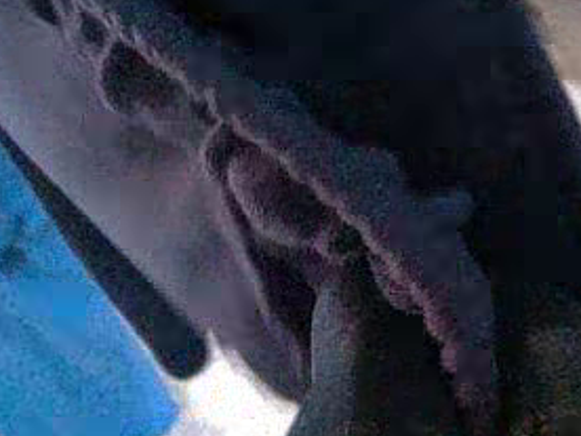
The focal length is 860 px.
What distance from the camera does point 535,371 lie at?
0.063 m

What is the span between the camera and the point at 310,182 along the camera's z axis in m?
0.081

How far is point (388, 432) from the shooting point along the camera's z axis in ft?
0.201

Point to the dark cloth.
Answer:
(443, 274)

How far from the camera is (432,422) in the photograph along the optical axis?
0.063 meters

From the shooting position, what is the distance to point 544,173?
98 millimetres

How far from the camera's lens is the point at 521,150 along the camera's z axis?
0.098 metres

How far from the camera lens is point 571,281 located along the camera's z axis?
0.094m
